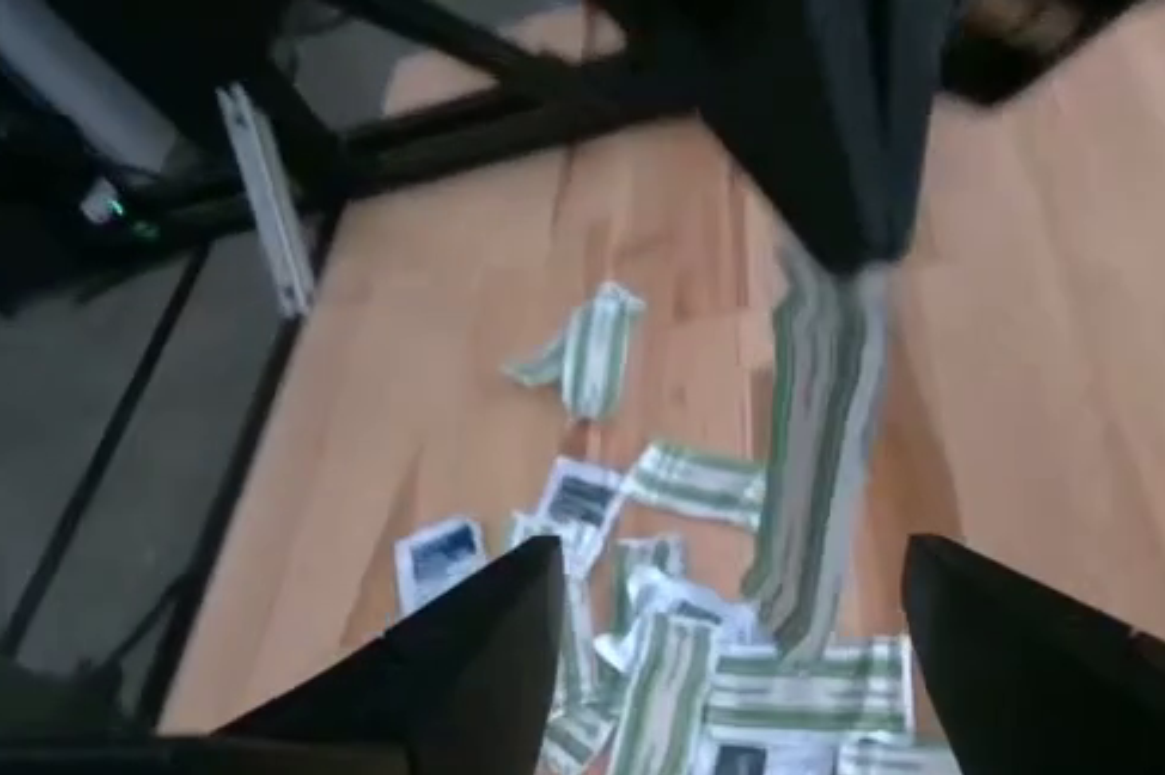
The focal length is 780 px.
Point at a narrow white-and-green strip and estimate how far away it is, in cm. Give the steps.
Pixel: (692, 481)
Endpoints: (688, 516), (703, 453)
Span in the image = √((703 - 688)² + (516 - 453)²) = 65 px
Real span ≈ 3.3 cm
Distance = focal length · real span / span in the image = 780 · 3.3 / 65 = 39.6 cm
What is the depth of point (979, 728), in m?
0.09
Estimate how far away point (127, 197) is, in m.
0.66
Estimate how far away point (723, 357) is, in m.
0.41
